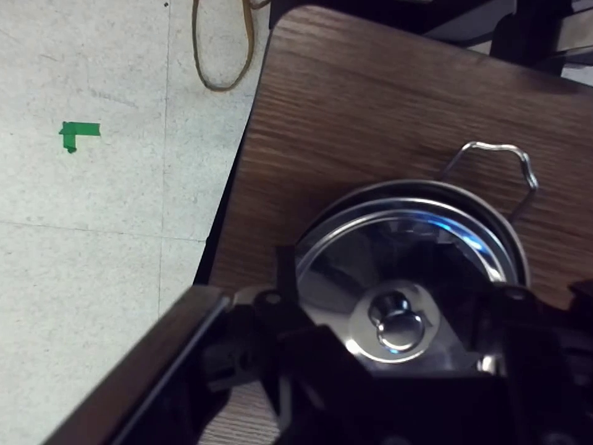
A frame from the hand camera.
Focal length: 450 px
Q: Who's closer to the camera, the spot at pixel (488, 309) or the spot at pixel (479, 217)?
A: the spot at pixel (488, 309)
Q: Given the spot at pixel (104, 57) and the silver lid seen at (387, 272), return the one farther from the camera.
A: the spot at pixel (104, 57)
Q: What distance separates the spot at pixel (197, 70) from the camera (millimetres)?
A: 877 mm
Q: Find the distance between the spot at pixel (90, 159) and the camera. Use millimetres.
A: 922 mm
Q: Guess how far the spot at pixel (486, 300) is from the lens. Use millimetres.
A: 140 mm
